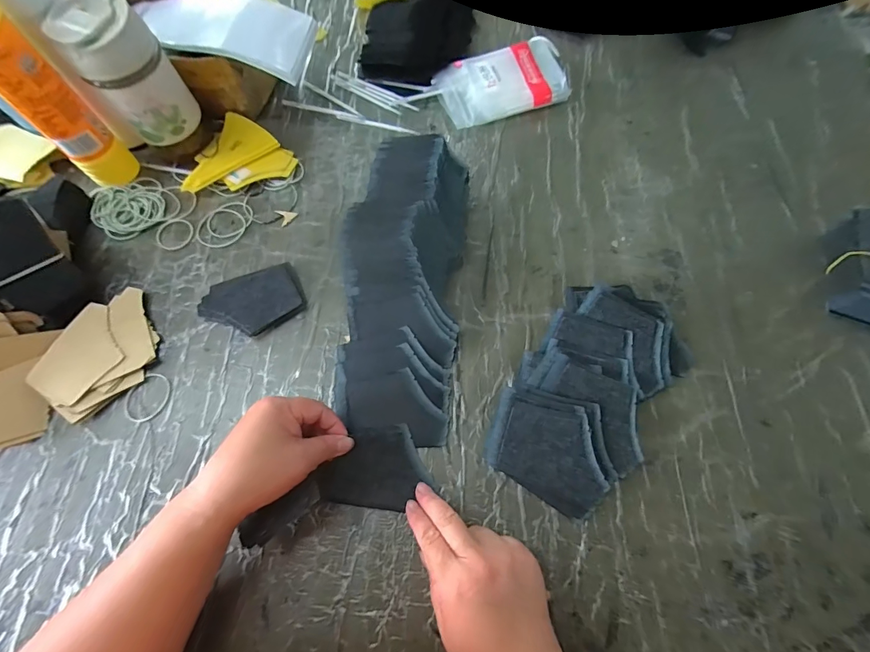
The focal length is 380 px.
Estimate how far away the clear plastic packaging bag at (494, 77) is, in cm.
52.8
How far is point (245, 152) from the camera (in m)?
0.472
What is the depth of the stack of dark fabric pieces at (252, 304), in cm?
40.9
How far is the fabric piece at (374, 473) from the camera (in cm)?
34.9
